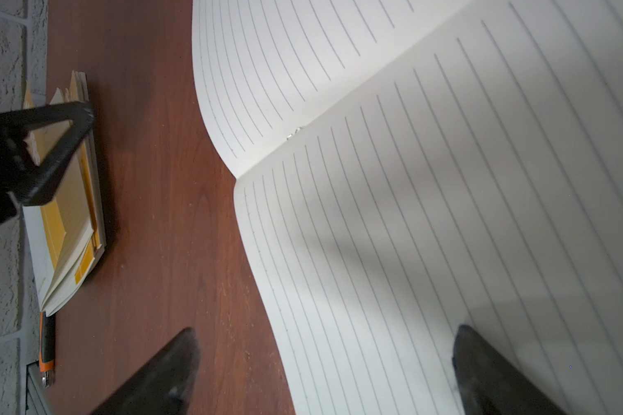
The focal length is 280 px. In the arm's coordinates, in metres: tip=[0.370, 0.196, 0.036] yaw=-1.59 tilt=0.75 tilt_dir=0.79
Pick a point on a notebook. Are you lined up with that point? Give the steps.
Notebook: pixel (502, 200)
Going straight down, the gripper lands at: (365, 318)
Error right in the picture ≈ 0.049 m
Error up in the picture ≈ 0.047 m
Picture right, in the arm's axes = (cos(yaw), sin(yaw)) = (cos(-1.59), sin(-1.59)) = (-0.019, -1.000)
Picture up, in the arm's axes = (-sin(yaw), cos(yaw)) = (1.000, -0.019)
Move = error right * picture right + error up * picture up = 0.049 * (-0.019, -1.000) + 0.047 * (1.000, -0.019) = (0.046, -0.050) m
New position = tip + move = (0.370, 0.196) + (0.046, -0.050) = (0.416, 0.146) m
Length of the move = sqrt(0.046^2 + (-0.050)^2) = 0.068 m
Lined up (within 0.02 m)? 0.068 >= 0.02, so no
